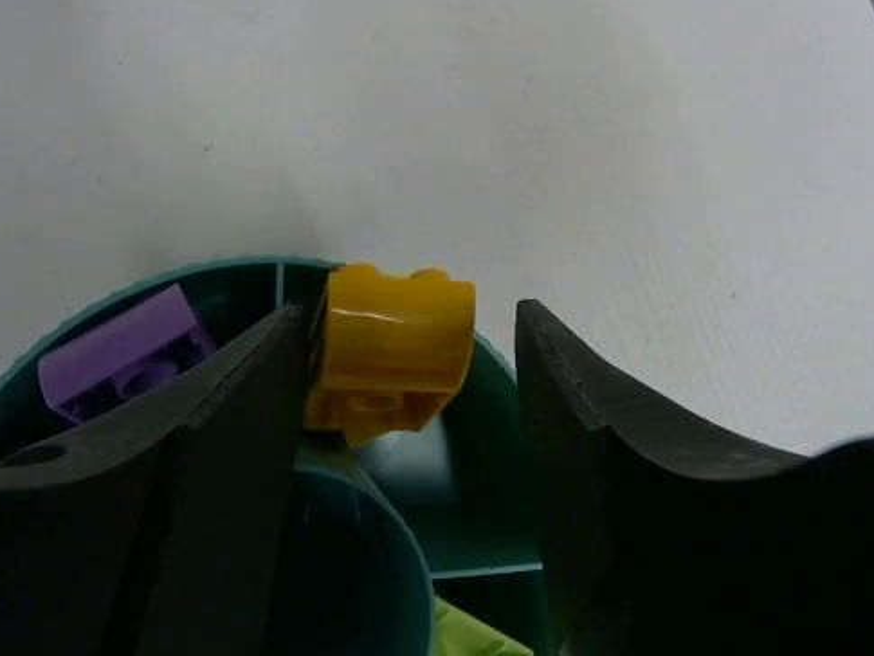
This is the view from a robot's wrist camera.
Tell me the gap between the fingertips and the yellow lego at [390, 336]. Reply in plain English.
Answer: My estimate: 0.7 cm.
